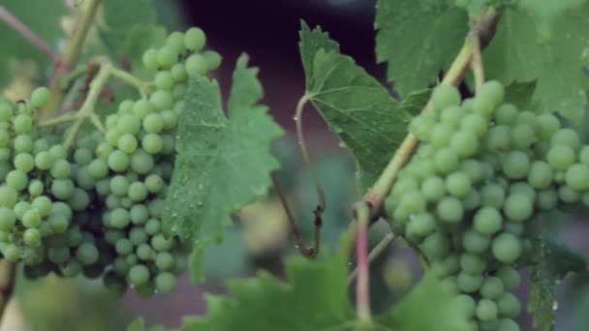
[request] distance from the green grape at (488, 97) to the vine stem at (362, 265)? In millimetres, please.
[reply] roughly 86 mm
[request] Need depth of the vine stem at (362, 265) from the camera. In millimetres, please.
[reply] I'd estimate 594 mm.
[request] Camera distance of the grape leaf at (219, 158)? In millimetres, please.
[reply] Looks like 647 mm.
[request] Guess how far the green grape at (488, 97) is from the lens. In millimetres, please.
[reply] It's about 610 mm away.
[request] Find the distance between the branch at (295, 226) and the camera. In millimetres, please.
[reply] I'd say 693 mm.
